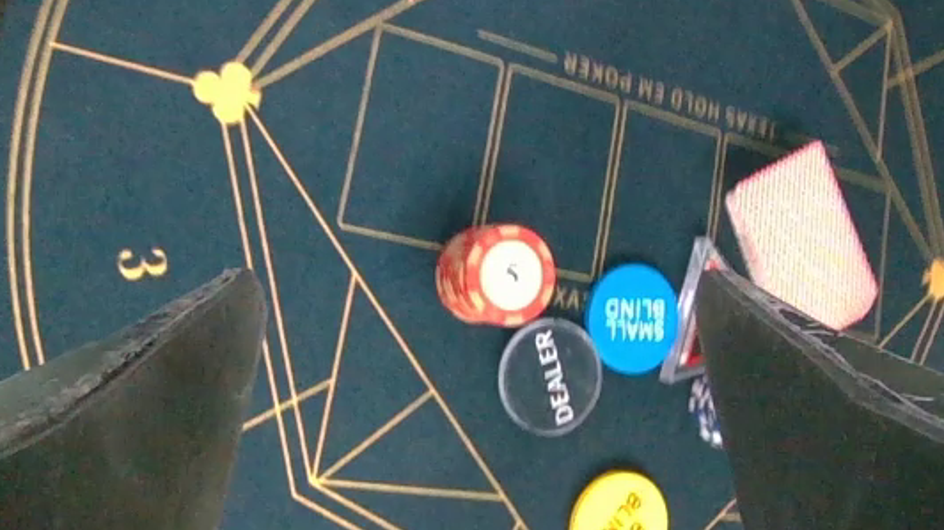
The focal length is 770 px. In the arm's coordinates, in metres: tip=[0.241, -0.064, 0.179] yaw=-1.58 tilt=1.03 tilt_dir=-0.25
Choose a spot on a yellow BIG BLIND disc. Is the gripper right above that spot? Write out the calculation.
Yellow BIG BLIND disc: at (618, 525)
Spot straight below the gripper: (315, 279)
Gap right in the image: about 0.140 m
Gap up in the image: about -0.113 m
Image right, in the arm's axes = (cos(yaw), sin(yaw)) = (cos(-1.58), sin(-1.58)) = (-0.009, -1.000)
Image up, in the arm's axes = (-sin(yaw), cos(yaw)) = (1.000, -0.009)
Move = gap right * image right + gap up * image up = 0.140 * (-0.009, -1.000) + (-0.113) * (1.000, -0.009) = (-0.114, -0.139) m
Goal = tip + move = (0.241, -0.064) + (-0.114, -0.139) = (0.127, -0.203) m
Length of the move = sqrt((-0.114)^2 + (-0.139)^2) = 0.180 m
Lined up (within 0.02 m)? 0.180 >= 0.02, so no
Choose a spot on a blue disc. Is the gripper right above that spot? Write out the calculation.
Blue disc: at (632, 298)
Spot straight below the gripper: (315, 279)
Gap right in the image: about 0.148 m
Gap up in the image: about -0.010 m
Image right, in the arm's axes = (cos(yaw), sin(yaw)) = (cos(-1.58), sin(-1.58)) = (-0.009, -1.000)
Image up, in the arm's axes = (-sin(yaw), cos(yaw)) = (1.000, -0.009)
Move = gap right * image right + gap up * image up = 0.148 * (-0.009, -1.000) + (-0.010) * (1.000, -0.009) = (-0.011, -0.148) m
Goal = tip + move = (0.241, -0.064) + (-0.011, -0.148) = (0.230, -0.212) m
Length of the move = sqrt((-0.011)^2 + (-0.148)^2) = 0.148 m
Lined up (within 0.02 m)? 0.148 >= 0.02, so no
